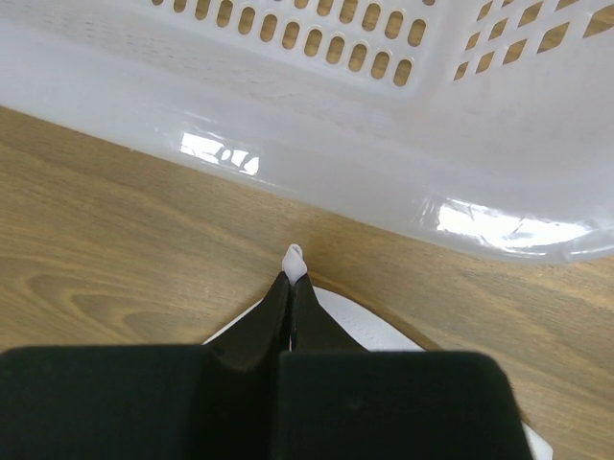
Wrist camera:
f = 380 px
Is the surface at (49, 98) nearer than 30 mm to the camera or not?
no

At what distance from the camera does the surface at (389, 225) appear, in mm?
61 mm

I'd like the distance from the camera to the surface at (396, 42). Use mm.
149 mm

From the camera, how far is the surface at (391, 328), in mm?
168 mm

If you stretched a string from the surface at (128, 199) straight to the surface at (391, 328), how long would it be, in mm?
133 mm

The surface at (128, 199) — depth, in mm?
172 mm

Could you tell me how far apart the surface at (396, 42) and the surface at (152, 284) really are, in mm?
151 mm

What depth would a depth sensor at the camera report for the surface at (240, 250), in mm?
171 mm

